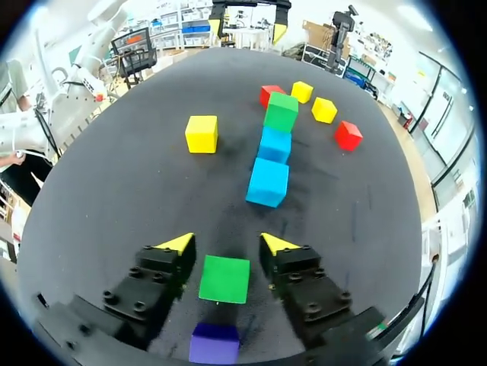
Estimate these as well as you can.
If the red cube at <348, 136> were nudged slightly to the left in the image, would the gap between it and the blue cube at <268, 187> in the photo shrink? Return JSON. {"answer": "yes"}
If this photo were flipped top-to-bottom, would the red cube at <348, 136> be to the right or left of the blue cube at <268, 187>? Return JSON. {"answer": "right"}
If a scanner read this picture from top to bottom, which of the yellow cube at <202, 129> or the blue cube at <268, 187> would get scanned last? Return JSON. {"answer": "the blue cube"}
